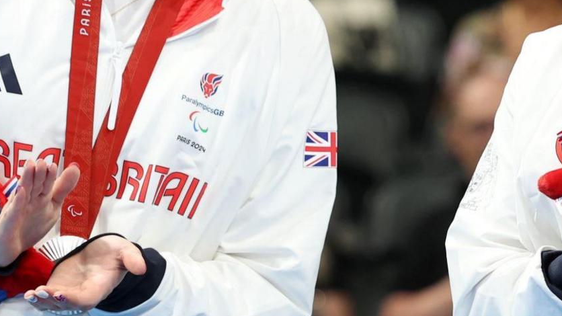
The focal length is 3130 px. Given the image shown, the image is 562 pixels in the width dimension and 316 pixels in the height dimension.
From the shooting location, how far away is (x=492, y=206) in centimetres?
617

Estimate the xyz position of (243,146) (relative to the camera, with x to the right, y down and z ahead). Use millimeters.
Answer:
(-75, -22, 6190)

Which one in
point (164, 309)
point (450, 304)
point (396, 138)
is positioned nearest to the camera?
point (164, 309)

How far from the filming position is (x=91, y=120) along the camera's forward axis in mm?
5975

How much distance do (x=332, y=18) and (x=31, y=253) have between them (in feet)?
28.5

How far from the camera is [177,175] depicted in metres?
6.05

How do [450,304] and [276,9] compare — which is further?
[450,304]

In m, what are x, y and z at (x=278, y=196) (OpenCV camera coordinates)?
(0.00, 0.08, 6.23)

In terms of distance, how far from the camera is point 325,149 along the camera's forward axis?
6.35 m

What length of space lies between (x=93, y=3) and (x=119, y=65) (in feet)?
0.47

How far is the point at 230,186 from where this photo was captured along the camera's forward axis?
20.2 feet

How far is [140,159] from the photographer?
19.7 feet

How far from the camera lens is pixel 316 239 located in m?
6.24

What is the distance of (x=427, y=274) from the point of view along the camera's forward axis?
10652 millimetres

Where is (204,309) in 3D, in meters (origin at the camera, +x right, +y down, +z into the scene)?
(-0.14, 0.28, 5.87)

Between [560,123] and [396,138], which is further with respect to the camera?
[396,138]

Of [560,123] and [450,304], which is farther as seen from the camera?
[450,304]

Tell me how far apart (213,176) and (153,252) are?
1.11 feet

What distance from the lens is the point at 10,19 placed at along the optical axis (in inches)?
242

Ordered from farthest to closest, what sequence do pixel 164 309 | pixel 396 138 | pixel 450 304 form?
pixel 396 138 > pixel 450 304 > pixel 164 309

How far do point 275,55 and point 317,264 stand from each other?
44cm

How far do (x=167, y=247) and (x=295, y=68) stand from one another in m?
0.51

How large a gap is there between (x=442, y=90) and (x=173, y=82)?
7.91 meters
